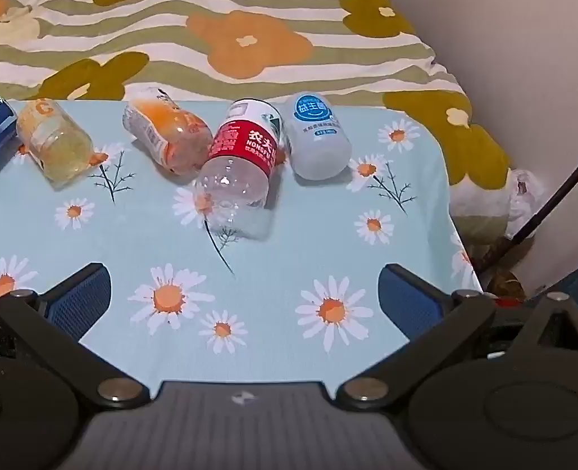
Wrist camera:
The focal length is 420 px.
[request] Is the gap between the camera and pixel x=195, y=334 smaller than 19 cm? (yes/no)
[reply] No.
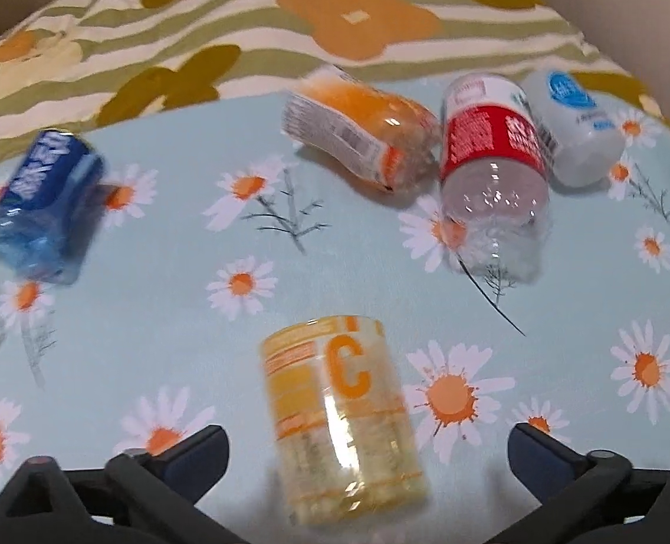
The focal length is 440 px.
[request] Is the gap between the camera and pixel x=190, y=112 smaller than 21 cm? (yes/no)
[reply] No.
